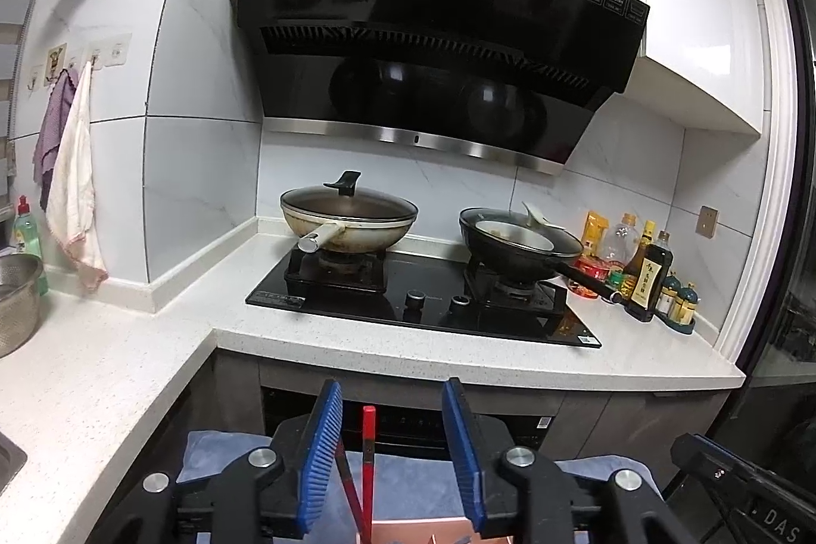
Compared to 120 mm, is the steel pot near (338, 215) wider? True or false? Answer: true
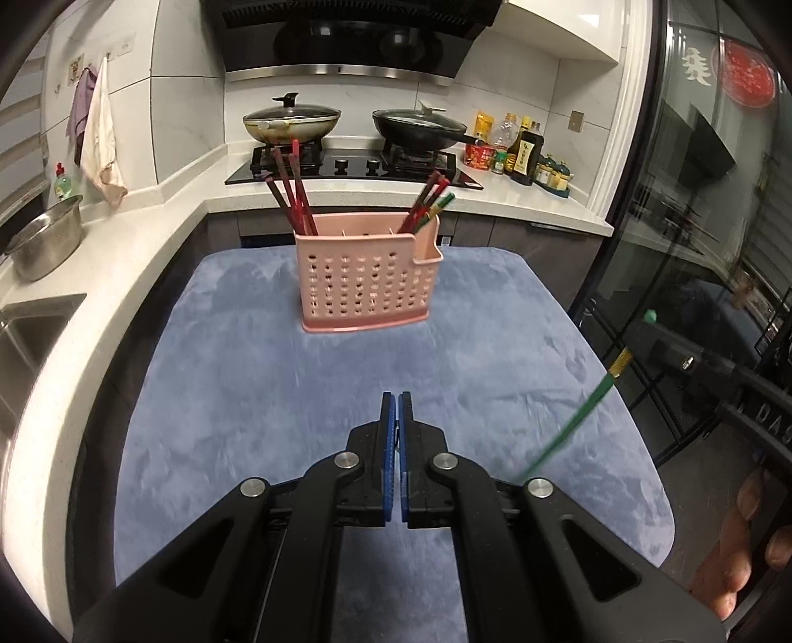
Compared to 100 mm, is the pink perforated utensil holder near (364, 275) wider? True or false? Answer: true
